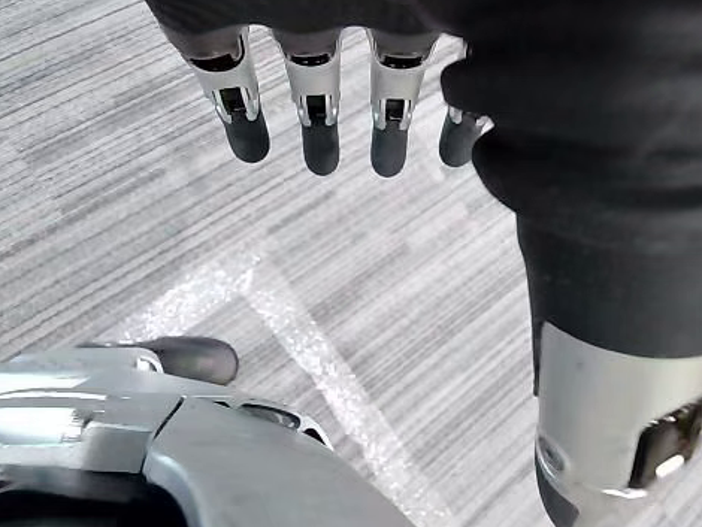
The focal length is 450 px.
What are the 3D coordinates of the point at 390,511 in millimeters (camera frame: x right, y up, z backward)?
(7, -42, -75)

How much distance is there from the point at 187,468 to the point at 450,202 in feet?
1.981

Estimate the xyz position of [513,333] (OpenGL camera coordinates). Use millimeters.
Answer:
(235, -102, -639)

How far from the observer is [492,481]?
0.597m

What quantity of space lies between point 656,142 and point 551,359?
0.040 meters

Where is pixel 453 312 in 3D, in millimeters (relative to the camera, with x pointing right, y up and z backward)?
(142, -69, -617)

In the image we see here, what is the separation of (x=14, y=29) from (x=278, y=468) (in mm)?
685

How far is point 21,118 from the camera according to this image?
538 mm

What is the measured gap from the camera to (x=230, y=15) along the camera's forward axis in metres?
0.099

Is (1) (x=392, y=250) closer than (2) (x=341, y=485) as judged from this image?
No

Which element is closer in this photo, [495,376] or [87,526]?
[87,526]

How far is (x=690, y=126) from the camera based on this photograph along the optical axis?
0.047 metres

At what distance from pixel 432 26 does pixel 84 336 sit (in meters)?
0.557

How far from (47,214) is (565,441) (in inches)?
23.46

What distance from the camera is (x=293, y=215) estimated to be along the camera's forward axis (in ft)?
1.902

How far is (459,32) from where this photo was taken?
6.4 cm

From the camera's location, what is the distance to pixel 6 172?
1.726ft

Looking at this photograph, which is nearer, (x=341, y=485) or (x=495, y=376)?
(x=341, y=485)

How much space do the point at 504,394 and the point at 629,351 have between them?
0.608 meters

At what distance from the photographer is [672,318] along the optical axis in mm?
59

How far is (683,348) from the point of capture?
6.2cm
